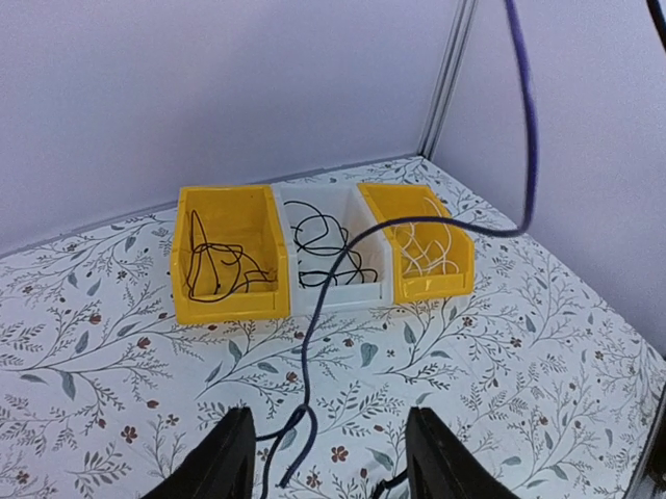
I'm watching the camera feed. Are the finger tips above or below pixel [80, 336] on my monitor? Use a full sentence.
The finger tips appear below pixel [80, 336] in the photo.
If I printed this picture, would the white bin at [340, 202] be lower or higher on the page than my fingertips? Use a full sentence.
The white bin at [340, 202] is higher in the picture.
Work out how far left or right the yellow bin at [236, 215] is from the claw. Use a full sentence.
Lining my fingers up with the yellow bin at [236, 215] takes a sideways move of 12.7 centimeters to the left.
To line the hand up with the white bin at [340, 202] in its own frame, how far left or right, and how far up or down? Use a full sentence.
In the gripper's frame, pointing the fingers straight at the white bin at [340, 202] calls for a shift of 1.3 centimeters to the right and 6.8 centimeters down.
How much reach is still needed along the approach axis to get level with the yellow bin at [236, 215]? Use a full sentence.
Ignoring sideways offset, the yellow bin at [236, 215] is ahead of the fingertips along the approach axis by 37.3 centimeters.
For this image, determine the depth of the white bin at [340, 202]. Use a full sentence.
The camera's distance to the white bin at [340, 202] comes out to 48.2 centimeters.
